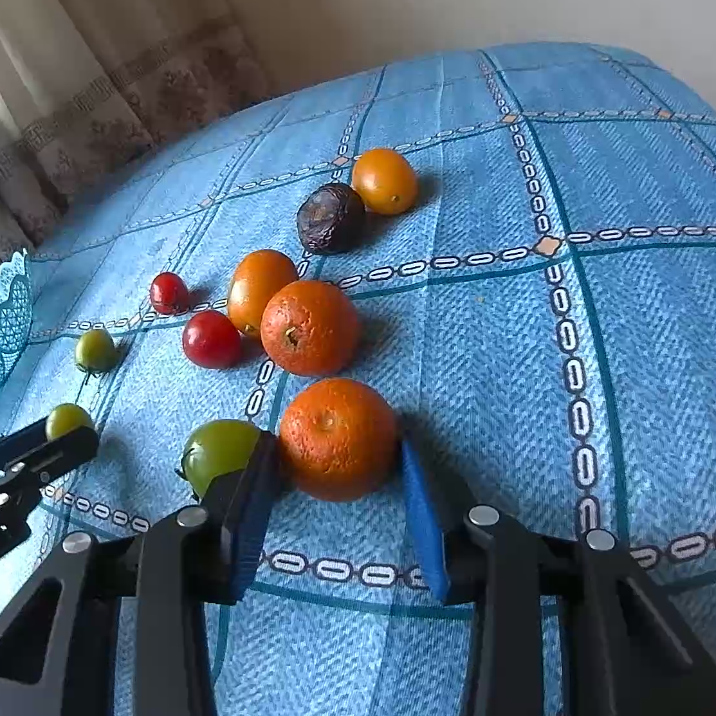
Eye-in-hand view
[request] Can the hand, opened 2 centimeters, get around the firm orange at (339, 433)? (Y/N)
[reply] N
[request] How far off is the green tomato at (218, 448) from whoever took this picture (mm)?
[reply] 124 millimeters from the camera.
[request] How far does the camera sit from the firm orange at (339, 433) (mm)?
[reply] Depth: 110 millimeters.
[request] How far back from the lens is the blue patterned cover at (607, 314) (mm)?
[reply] Its depth is about 122 millimeters.
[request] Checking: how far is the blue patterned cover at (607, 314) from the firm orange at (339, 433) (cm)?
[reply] About 10.6 centimeters apart.
